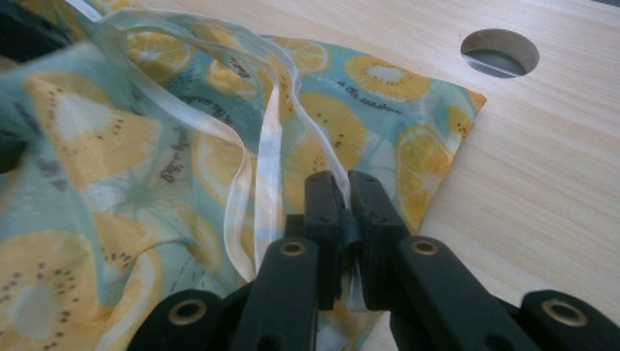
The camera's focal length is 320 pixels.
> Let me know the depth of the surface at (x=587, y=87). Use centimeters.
19.6 cm.
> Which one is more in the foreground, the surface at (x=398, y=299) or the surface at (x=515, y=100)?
The surface at (x=398, y=299).
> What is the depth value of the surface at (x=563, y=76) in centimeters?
20.2 cm.
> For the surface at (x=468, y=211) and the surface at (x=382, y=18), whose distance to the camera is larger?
The surface at (x=382, y=18).
